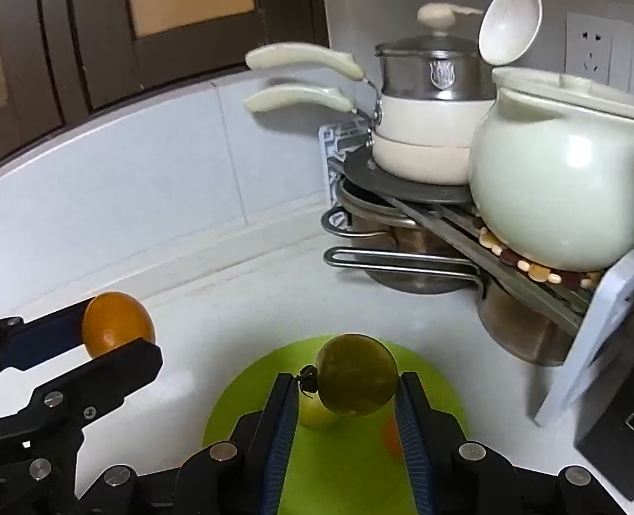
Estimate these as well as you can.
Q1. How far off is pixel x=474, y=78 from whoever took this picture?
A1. Roughly 29.5 centimetres.

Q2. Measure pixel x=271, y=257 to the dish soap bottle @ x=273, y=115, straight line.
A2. I can't tell, because I don't see any dish soap bottle.

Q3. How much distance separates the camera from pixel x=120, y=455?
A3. Roughly 27.8 centimetres.

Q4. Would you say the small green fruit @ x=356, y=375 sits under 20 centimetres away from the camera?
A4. Yes.

